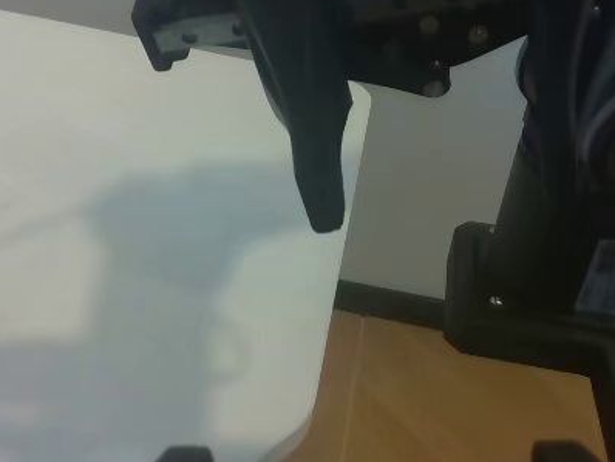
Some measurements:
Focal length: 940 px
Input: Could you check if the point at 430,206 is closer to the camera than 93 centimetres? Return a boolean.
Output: false
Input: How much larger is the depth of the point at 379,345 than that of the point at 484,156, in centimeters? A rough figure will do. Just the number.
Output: 20
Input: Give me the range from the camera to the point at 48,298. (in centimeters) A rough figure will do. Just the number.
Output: 44
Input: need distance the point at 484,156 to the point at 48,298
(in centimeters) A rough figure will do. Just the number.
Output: 85
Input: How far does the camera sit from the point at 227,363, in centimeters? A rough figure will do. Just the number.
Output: 42
